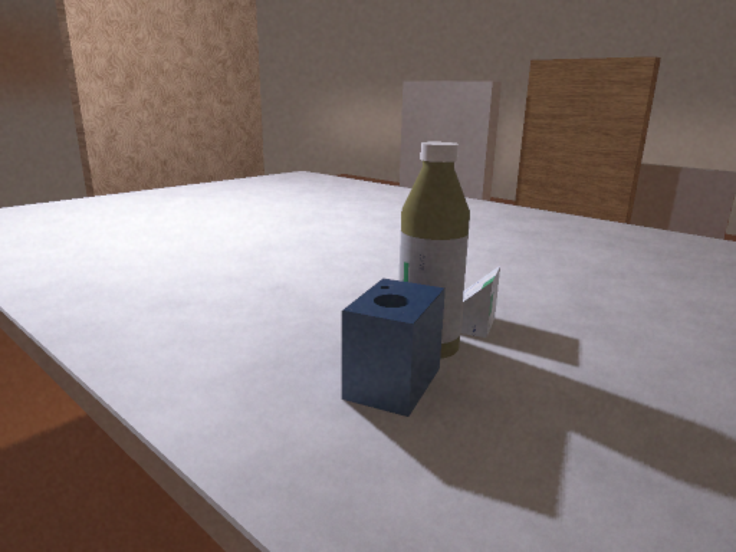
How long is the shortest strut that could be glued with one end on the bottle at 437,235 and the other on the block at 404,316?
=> 1.0 cm.
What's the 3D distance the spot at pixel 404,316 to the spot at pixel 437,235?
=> 9.0 cm.
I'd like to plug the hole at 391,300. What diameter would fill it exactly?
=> 2.7 cm.
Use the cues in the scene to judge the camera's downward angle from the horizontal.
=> 19 deg.
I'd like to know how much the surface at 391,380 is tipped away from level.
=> 90 deg.
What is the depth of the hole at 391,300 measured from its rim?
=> 1.0 cm.
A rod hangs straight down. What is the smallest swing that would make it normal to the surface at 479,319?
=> 89 deg.
